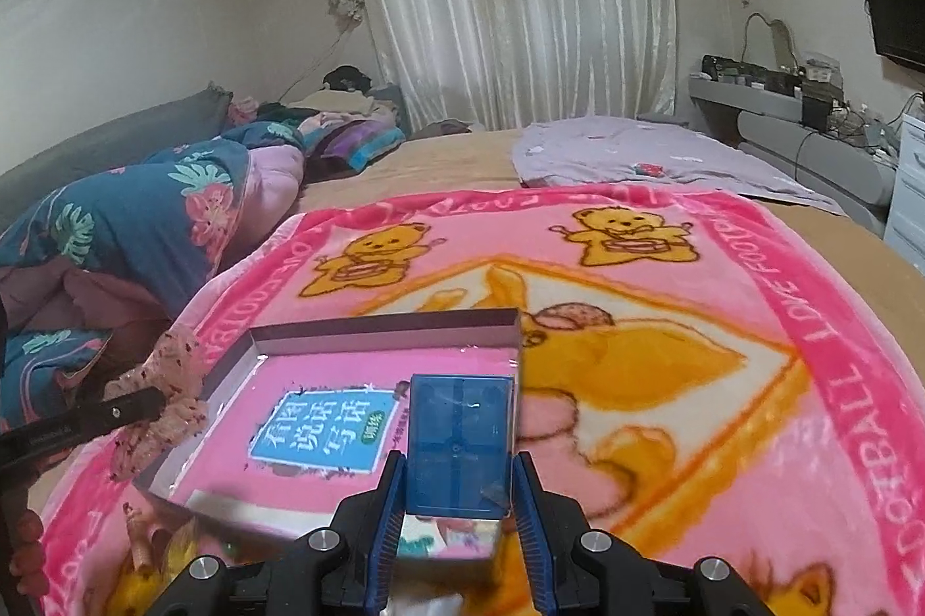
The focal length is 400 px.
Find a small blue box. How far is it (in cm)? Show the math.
Pixel: (460, 426)
Edge pixels: (457, 517), (463, 377)
Size in the image = √((463 − 457)² + (517 − 377)²) = 140 px
Actual size ≈ 4.0 cm
Distance from the camera = focal length × actual size ÷ size in the image = 400 × 4.0 ÷ 140 = 11.4 cm
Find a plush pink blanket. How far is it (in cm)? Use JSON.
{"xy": [712, 390], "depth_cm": 27.5}
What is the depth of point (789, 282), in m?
0.36
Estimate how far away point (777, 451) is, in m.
0.22
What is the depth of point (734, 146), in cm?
181.4
